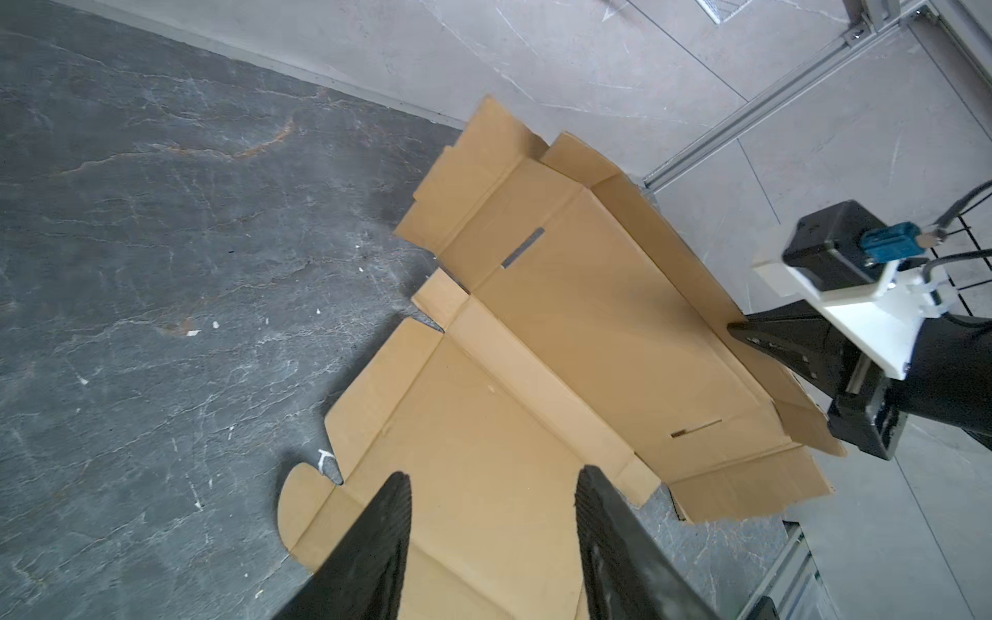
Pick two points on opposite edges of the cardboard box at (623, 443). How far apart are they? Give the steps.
True size: about 45.6 cm
Opposite edges: (396, 330), (762, 513)
Size in pixels = sqrt((762 - 396)^2 + (513 - 330)^2) = 409 px
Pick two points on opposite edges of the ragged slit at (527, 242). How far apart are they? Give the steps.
True size: about 5.5 cm
Opposite edges: (503, 266), (543, 228)
Size in pixels = sqrt((543 - 503)^2 + (266 - 228)^2) = 55 px
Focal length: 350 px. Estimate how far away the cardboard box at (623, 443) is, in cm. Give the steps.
Depth = focal length * true size / size in pixels = 350 * 45.6 / 409 = 39.0 cm
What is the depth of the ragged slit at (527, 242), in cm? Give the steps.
Depth = focal length * true size / size in pixels = 350 * 5.5 / 55 = 35.0 cm
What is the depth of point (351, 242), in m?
0.356
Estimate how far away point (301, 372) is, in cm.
29.1
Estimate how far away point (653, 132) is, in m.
0.701
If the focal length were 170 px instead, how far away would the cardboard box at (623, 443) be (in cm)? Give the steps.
Depth = focal length * true size / size in pixels = 170 * 45.6 / 409 = 19.0 cm
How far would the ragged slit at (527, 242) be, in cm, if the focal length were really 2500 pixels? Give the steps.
Depth = focal length * true size / size in pixels = 2500 * 5.5 / 55 = 250.0 cm
